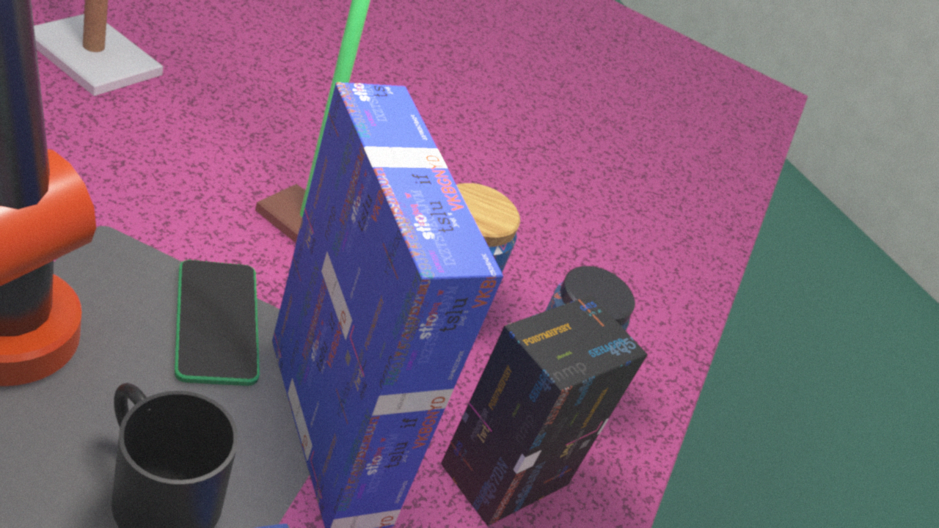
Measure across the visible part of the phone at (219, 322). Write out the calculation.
Physical size ≈ 6.8 cm
Opposite edges: (177, 321), (257, 324)
Apparent size = sqrt((257 - 177)^2 + (324 - 321)^2) = 80 px
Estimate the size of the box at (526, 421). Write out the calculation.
Physical size ≈ 19.5 cm
Opposite edges: (473, 508), (599, 302)
Apparent size = sqrt((599 - 473)^2 + (508 - 302)^2) = 241 px
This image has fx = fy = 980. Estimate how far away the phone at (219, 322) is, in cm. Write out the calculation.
Distance from the camera = focal length * physical size / apparent size = 980 * 6.8 / 80 = 83.3 cm
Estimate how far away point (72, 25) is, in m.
1.095
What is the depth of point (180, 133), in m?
1.034
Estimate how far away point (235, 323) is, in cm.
85.0
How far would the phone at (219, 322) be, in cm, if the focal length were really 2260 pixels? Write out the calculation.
Distance from the camera = focal length * physical size / apparent size = 2260 * 6.8 / 80 = 192.1 cm
